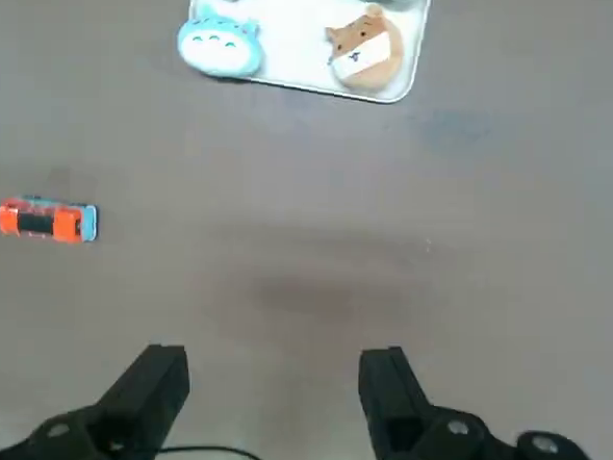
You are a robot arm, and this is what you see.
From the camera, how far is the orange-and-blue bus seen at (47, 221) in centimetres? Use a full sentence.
The image puts the orange-and-blue bus seen at (47, 221) at a depth of 53.8 centimetres.
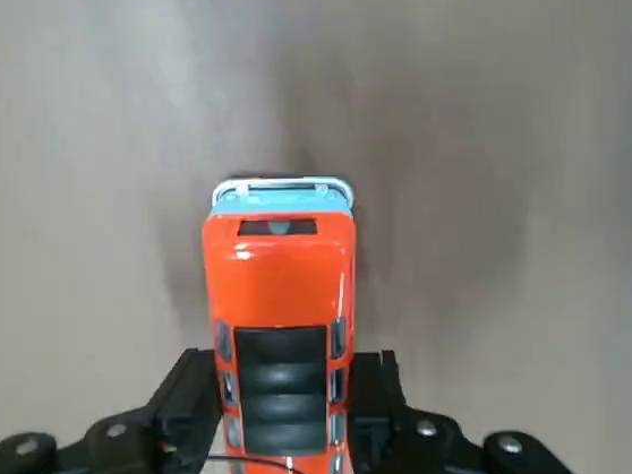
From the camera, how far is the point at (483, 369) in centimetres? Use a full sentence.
The image puts the point at (483, 369) at a depth of 19.9 centimetres.
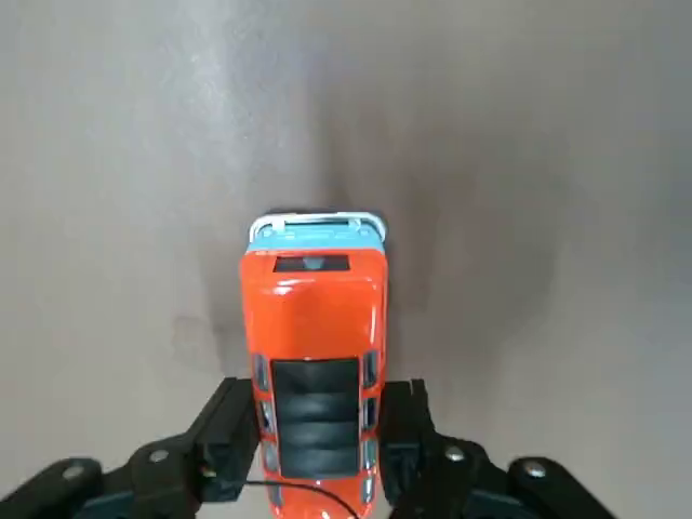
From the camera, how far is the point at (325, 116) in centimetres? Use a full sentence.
The image puts the point at (325, 116) at a depth of 15.0 centimetres.
